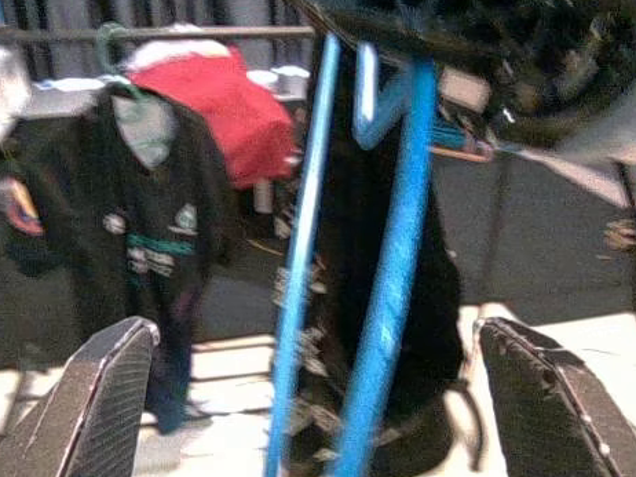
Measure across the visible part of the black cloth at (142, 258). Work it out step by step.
True size ≈ 28.2 cm
Edge pixels: (73, 287), (233, 222)
Apparent size = √((233 − 73)² + (287 − 222)²) = 173 px
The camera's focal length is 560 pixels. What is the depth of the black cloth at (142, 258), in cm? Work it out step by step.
Distance = focal length × true size / apparent size = 560 × 28.2 / 173 = 91.3 cm
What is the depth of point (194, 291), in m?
0.96
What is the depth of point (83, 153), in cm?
86.2
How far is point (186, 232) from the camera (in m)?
0.92
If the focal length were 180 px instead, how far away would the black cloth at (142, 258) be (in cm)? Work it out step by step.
Distance = focal length × true size / apparent size = 180 × 28.2 / 173 = 29.3 cm
